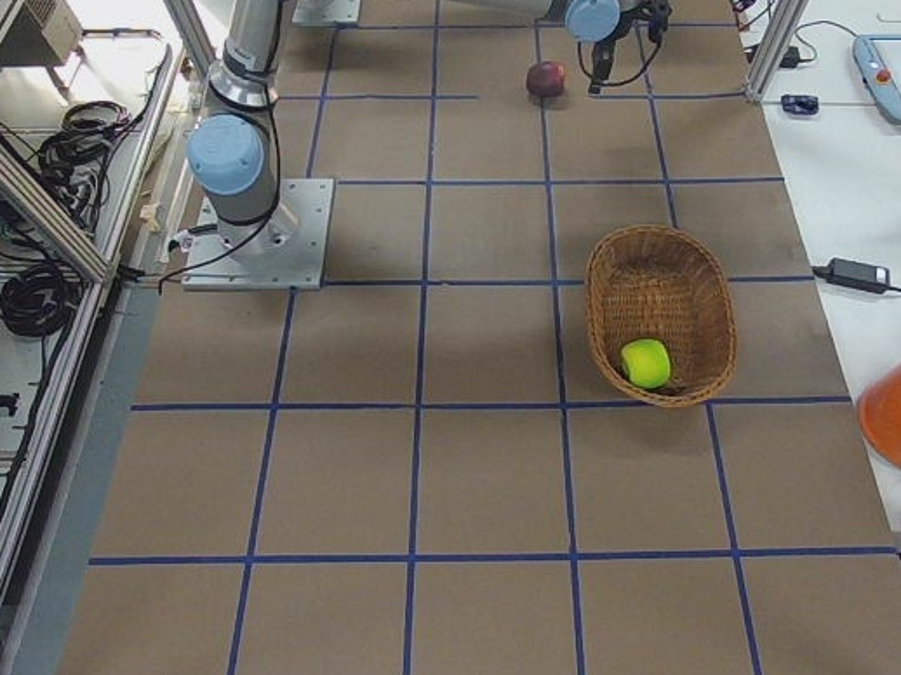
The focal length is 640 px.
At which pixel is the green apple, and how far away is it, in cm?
(646, 362), 99.8 cm
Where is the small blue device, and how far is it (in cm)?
(792, 103), 149.3 cm
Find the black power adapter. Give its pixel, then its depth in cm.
(863, 275), 125.0 cm
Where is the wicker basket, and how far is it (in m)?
(660, 298), 1.141 m
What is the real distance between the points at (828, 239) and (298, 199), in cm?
107.4
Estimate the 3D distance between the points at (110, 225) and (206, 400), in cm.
131.8
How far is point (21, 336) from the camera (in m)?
1.864
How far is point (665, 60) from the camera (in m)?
1.477
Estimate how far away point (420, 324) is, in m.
1.143
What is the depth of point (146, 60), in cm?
249.1
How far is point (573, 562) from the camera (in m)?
0.940
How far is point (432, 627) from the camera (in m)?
0.899
